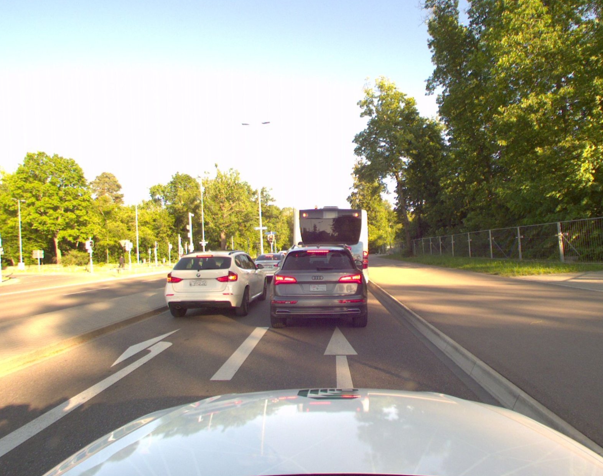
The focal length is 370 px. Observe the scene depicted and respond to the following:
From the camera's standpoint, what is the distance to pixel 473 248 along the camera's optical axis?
27128 millimetres

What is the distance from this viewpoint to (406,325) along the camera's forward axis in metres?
7.13

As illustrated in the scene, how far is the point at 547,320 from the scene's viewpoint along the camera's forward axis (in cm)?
588

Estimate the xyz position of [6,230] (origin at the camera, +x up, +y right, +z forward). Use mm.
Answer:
(1239, -50612, 67710)

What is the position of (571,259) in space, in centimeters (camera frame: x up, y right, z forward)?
(-94, 1172, 1537)

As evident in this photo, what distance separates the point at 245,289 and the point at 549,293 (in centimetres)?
740

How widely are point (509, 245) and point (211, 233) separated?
2557 inches

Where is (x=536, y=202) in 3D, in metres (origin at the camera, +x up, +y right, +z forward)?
(1.97, 13.18, 20.02)

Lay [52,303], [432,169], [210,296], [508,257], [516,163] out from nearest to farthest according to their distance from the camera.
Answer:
1. [210,296]
2. [52,303]
3. [508,257]
4. [516,163]
5. [432,169]

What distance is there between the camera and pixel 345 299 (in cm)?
659

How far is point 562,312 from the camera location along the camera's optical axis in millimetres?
6517

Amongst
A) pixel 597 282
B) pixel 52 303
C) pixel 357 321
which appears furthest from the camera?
pixel 52 303

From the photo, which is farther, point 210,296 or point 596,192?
point 596,192

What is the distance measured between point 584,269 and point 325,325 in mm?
12310

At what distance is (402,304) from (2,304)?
12.8 meters

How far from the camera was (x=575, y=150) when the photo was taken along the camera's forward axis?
1762cm

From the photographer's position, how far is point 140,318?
868 centimetres

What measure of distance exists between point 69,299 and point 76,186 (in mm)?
68427

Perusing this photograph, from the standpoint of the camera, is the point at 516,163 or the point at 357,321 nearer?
the point at 357,321

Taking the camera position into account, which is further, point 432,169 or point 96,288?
point 432,169

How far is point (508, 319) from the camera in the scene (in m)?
6.25

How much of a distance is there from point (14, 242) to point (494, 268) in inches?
3200

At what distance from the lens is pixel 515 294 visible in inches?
350
